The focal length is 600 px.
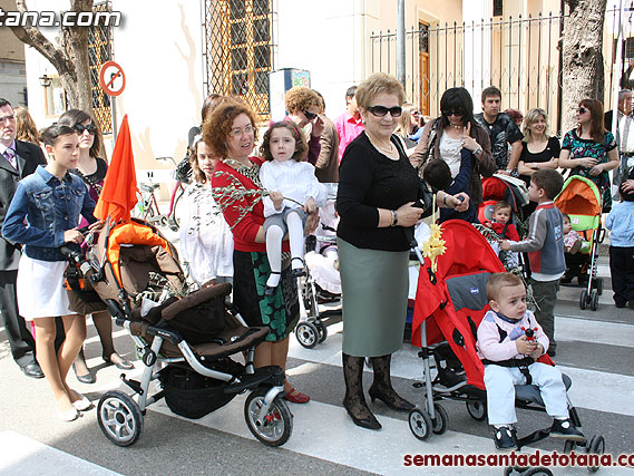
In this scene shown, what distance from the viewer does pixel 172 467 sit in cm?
350

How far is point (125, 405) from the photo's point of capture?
12.0 ft

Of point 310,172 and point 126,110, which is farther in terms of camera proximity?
point 126,110

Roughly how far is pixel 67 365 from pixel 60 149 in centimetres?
154

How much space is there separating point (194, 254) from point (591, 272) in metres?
4.15

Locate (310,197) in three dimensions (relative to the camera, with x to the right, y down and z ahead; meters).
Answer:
(-0.05, -0.27, 4.13)

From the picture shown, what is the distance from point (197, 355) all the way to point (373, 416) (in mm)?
1227

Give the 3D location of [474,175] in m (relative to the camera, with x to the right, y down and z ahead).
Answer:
(1.32, -0.52, 5.07)

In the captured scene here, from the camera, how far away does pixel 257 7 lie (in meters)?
13.3

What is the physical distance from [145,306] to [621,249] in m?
5.03

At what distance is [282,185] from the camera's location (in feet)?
13.5

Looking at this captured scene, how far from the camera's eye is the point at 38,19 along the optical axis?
15.6 meters

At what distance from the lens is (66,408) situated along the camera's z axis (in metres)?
4.18

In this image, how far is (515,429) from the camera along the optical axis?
320 centimetres

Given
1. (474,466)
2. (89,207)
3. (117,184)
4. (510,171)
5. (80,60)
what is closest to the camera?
(474,466)

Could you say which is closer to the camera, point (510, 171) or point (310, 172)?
point (310, 172)

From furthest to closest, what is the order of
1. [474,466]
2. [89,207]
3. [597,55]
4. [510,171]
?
[597,55]
[510,171]
[89,207]
[474,466]

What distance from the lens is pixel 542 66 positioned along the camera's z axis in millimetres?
19859

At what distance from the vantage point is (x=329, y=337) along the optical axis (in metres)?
5.89

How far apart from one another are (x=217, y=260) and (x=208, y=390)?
1514 mm

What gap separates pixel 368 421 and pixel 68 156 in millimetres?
2727

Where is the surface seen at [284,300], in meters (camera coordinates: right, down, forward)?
(-0.22, 0.42, 4.06)
